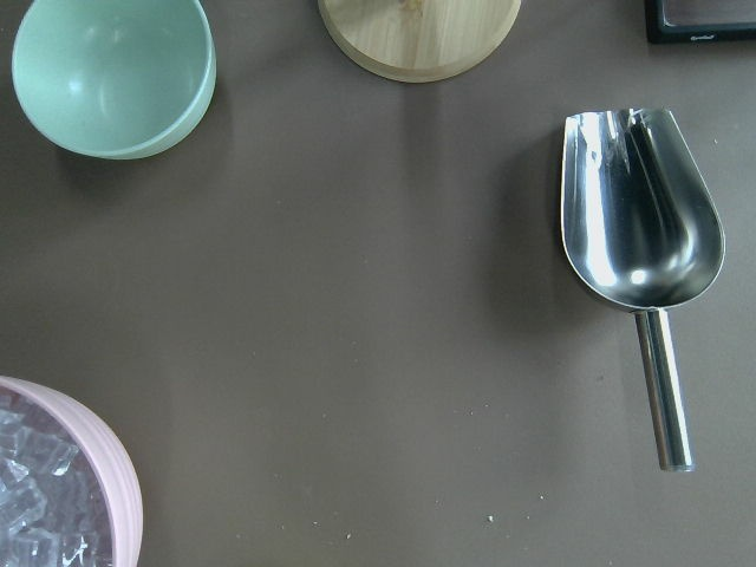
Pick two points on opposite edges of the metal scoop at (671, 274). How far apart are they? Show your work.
Physical span: about 7.5 cm
Opposite edges: (610, 302), (725, 250)
Apparent span = sqrt((725 - 610)^2 + (302 - 250)^2) = 126 px
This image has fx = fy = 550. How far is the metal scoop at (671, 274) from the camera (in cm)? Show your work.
Distance from the camera = focal length * physical span / apparent span = 550 * 7.5 / 126 = 32.7 cm
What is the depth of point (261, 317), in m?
0.391
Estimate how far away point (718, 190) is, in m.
0.378
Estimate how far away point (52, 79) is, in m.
0.377
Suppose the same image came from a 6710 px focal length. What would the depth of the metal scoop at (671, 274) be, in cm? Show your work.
Distance from the camera = focal length * physical span / apparent span = 6710 * 7.5 / 126 = 399.4 cm
